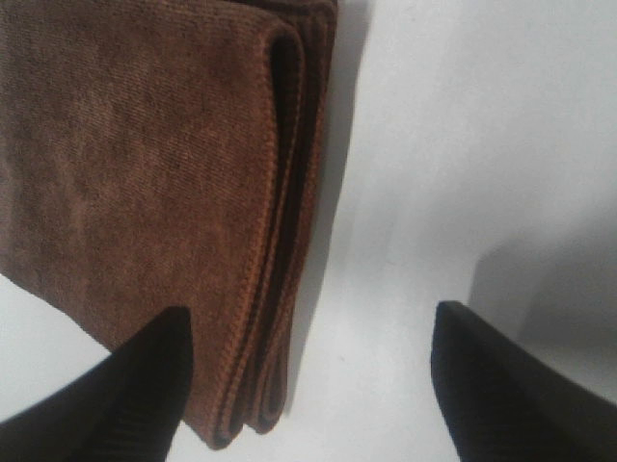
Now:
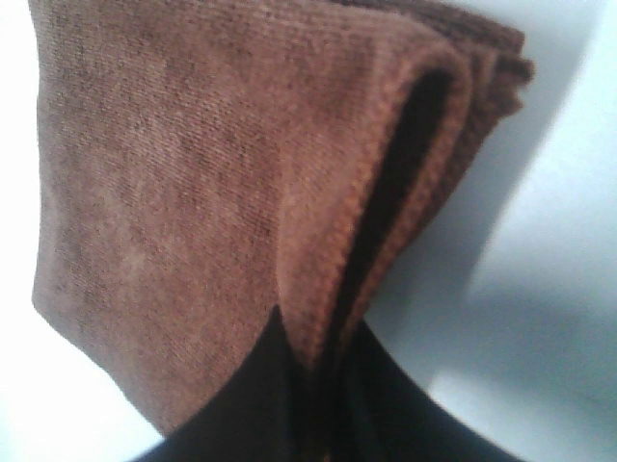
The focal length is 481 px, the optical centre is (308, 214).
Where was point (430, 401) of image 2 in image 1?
on the gripper
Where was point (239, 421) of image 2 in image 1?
on the gripper
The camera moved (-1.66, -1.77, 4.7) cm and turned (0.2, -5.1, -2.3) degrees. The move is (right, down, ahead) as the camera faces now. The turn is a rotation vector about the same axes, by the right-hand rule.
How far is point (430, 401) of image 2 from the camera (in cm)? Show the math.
In image 1: it moves with the camera, so can't triangulate
Depth ≈ 7.6 cm
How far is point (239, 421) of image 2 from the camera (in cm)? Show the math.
In image 1: it moves with the camera, so can't triangulate
Depth ≈ 7.0 cm
